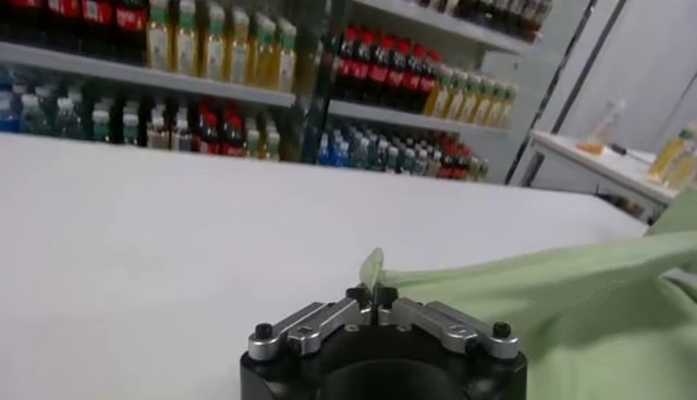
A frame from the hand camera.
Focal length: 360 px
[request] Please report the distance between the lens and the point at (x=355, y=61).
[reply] 123.0 centimetres.
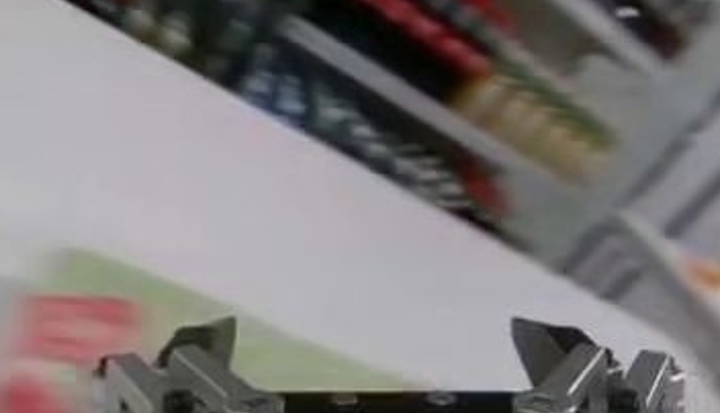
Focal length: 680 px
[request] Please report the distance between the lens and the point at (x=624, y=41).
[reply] 149.5 centimetres.
